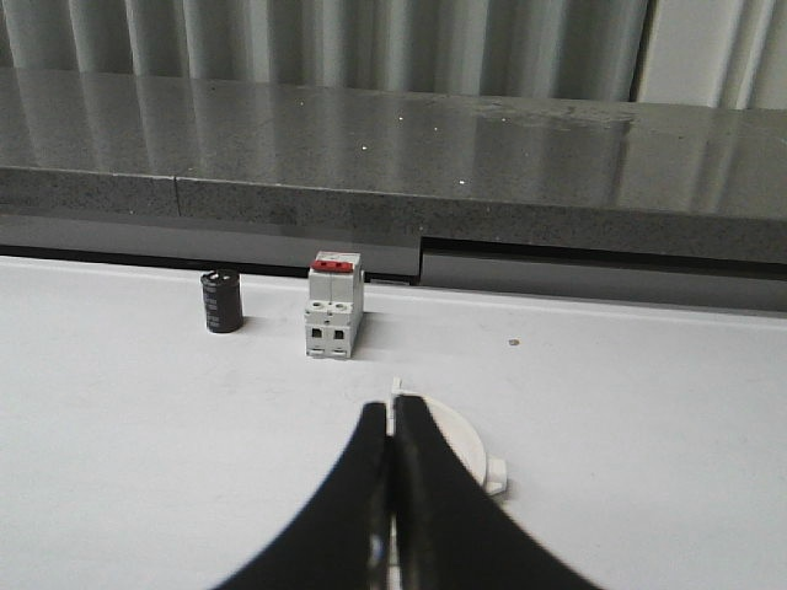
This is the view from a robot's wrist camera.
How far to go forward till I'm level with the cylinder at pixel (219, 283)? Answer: 361 millimetres.
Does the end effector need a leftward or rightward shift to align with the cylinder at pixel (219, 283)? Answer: Left.
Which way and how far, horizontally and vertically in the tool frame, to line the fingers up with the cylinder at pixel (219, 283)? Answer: Left: 144 millimetres, down: 104 millimetres.
